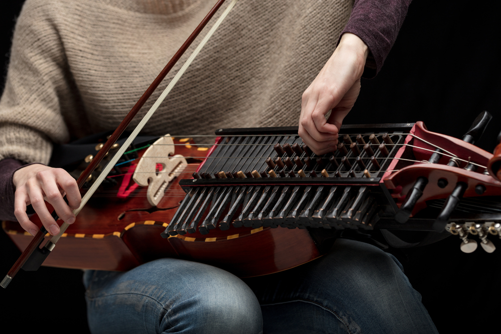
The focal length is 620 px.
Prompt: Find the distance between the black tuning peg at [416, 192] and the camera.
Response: 916mm.

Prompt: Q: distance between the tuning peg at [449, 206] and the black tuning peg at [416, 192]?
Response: 55mm.

